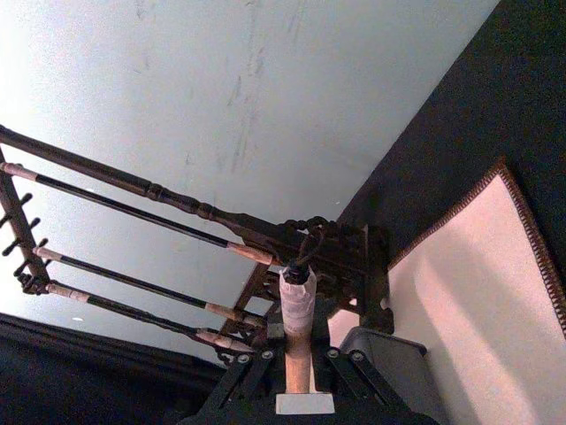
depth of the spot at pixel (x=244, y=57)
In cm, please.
34.3
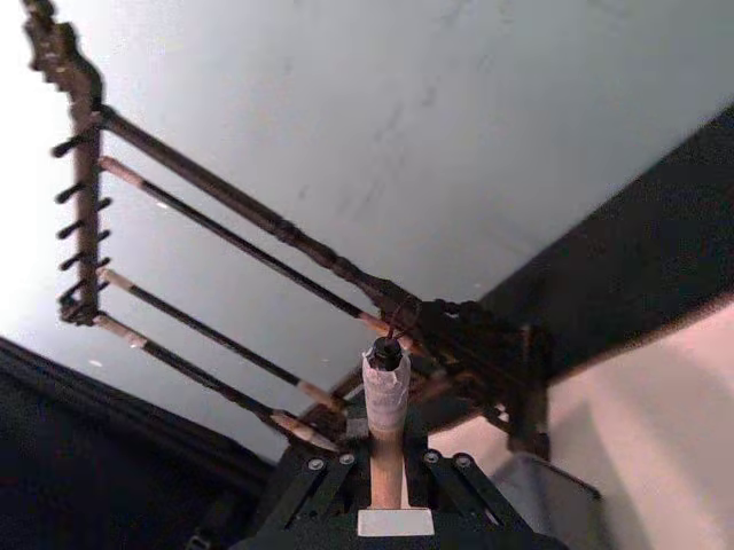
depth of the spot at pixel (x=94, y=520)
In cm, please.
89.6
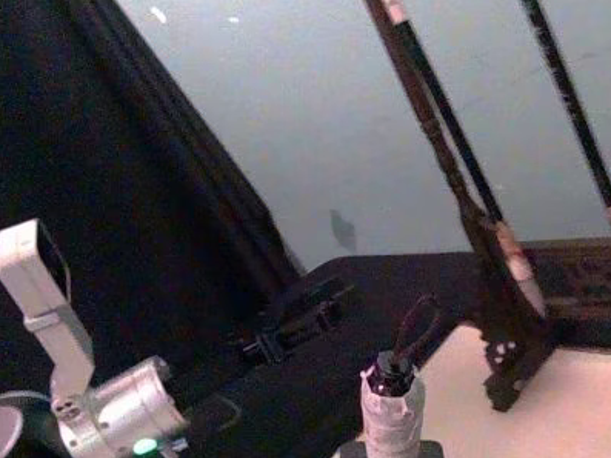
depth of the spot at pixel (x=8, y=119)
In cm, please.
92.0
